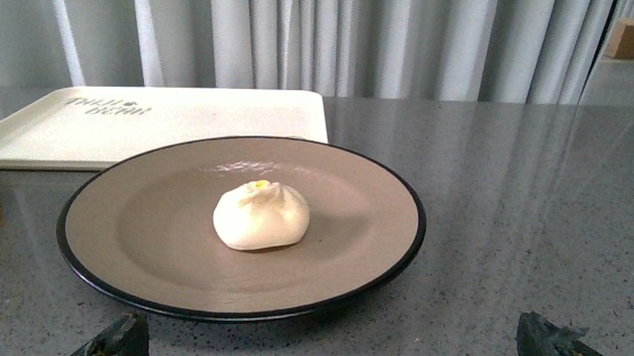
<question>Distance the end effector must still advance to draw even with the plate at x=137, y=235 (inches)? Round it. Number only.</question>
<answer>7</answer>
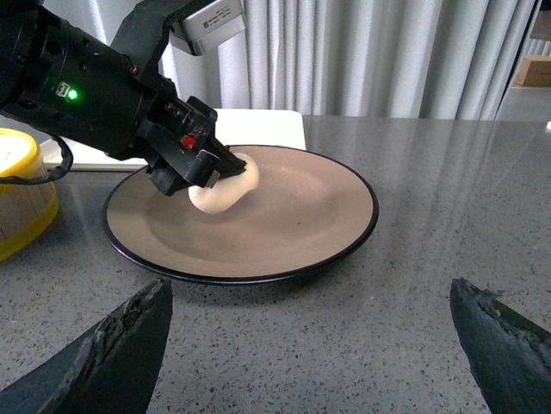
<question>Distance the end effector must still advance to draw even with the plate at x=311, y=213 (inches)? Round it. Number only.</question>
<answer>8</answer>
